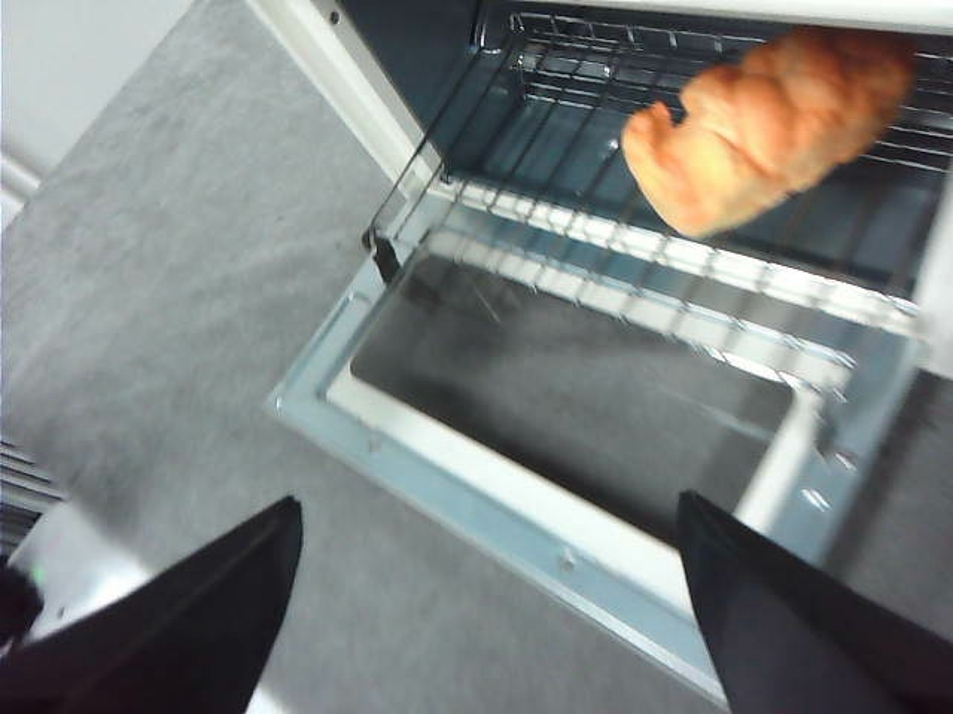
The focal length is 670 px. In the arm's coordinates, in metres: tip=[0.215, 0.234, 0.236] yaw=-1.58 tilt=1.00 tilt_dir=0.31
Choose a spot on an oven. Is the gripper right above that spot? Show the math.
Oven: at (541, 363)
Spot straight below the gripper: (686, 650)
Gap right in the image ≈ -0.062 m
Gap up in the image ≈ 0.155 m
Image right, in the arm's axes = (cos(yaw), sin(yaw)) = (cos(-1.58), sin(-1.58)) = (-0.009, -1.000)
Image up, in the arm's axes = (-sin(yaw), cos(yaw)) = (1.000, -0.009)
Move = gap right × image right + gap up × image up = -0.062 × (-0.009, -1.000) + 0.155 × (1.000, -0.009) = (0.156, 0.061) m
Target = tip + move = (0.215, 0.234) + (0.156, 0.061) = (0.371, 0.295) m
Length of the move = √(0.156² + 0.061²) = 0.168 m
Lined up (within 0.02 m)? 0.168 ≥ 0.02, so no
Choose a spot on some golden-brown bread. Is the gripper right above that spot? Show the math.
Golden-brown bread: at (772, 119)
Spot straight below the gripper: (686, 650)
Gap right in the image ≈ 0.072 m
Gap up in the image ≈ 0.164 m
Image right, in the arm's axes = (cos(yaw), sin(yaw)) = (cos(-1.58), sin(-1.58)) = (-0.009, -1.000)
Image up, in the arm's axes = (-sin(yaw), cos(yaw)) = (1.000, -0.009)
Move = gap right × image right + gap up × image up = 0.072 × (-0.009, -1.000) + 0.164 × (1.000, -0.009) = (0.163, -0.073) m
Target = tip + move = (0.215, 0.234) + (0.163, -0.073) = (0.378, 0.161) m
Length of the move = √(0.163² + (-0.073)²) = 0.179 m
Lined up (within 0.02 m)? 0.179 ≥ 0.02, so no
